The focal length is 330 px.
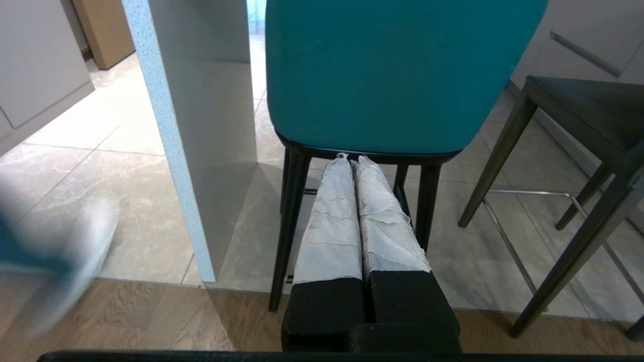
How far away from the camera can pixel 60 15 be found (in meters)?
1.504

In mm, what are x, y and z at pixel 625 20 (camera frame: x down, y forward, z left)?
(-667, 1304, -1216)

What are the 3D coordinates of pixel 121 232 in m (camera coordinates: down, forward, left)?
(0.152, 1.049, 0.656)

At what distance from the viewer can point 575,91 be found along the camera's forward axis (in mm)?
778

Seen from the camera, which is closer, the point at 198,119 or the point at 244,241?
the point at 198,119

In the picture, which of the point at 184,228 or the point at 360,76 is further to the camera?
the point at 184,228

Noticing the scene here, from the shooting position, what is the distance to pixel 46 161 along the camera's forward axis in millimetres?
1286

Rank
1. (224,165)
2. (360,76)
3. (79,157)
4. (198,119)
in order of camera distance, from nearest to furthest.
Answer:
(360,76) → (198,119) → (224,165) → (79,157)

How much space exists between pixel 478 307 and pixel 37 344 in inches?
45.46

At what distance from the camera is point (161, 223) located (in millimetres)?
1088

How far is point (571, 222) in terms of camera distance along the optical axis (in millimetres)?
1239

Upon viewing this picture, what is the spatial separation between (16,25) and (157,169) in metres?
0.820

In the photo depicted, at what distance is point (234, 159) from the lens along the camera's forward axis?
100.7 cm

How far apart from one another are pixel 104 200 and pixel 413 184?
1176mm

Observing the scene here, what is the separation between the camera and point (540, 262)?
1.086 m

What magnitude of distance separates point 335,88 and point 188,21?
1.131 ft

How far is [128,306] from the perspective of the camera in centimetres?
86.6

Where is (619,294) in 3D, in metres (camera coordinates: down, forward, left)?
(0.340, 1.007, -0.922)

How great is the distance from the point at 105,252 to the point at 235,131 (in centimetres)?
54.5

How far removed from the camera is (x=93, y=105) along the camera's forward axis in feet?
5.391

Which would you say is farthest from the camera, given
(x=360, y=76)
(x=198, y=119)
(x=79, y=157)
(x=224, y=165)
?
(x=79, y=157)

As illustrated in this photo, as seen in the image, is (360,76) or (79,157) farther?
(79,157)

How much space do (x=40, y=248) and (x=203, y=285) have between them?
0.530 meters
